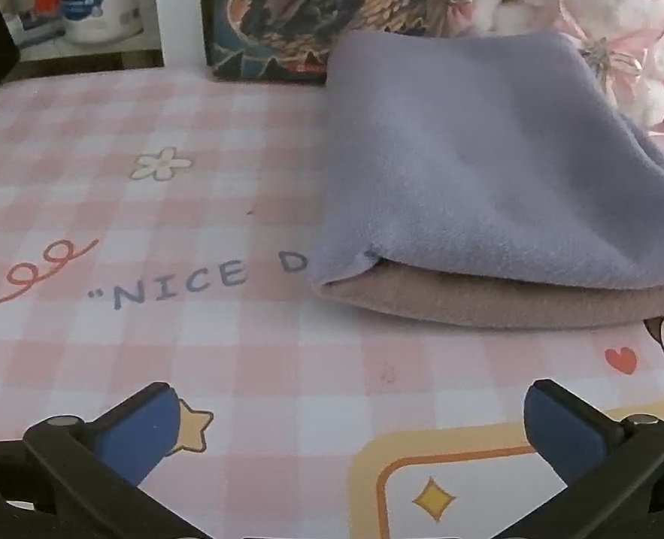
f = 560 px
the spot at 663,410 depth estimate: 20.6 centimeters
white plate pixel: White plate not found
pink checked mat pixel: 67,215
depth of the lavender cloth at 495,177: 23.6 centimeters
